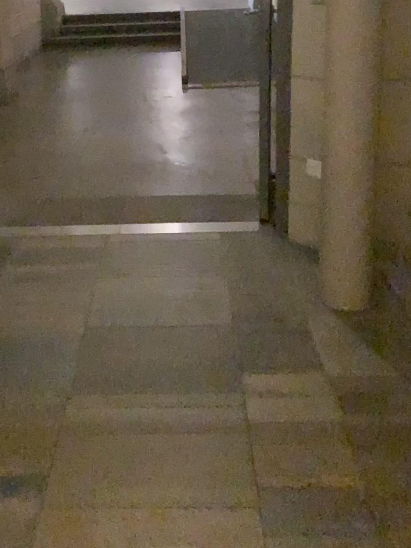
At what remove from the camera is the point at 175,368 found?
3.06 meters

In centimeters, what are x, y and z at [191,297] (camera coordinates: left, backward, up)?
(6, -360, -10)

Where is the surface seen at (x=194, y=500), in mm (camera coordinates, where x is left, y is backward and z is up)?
(31, -2372, -625)

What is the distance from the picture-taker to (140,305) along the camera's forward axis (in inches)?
139

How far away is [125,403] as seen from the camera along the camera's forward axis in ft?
9.32

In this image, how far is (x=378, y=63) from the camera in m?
3.71

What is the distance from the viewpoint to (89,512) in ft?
7.61

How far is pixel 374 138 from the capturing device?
3896mm

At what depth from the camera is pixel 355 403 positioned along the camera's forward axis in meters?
2.83

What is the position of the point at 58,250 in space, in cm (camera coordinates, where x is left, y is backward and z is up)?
(73, -411, 11)

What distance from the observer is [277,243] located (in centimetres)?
415

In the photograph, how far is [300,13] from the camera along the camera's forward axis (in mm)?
3819
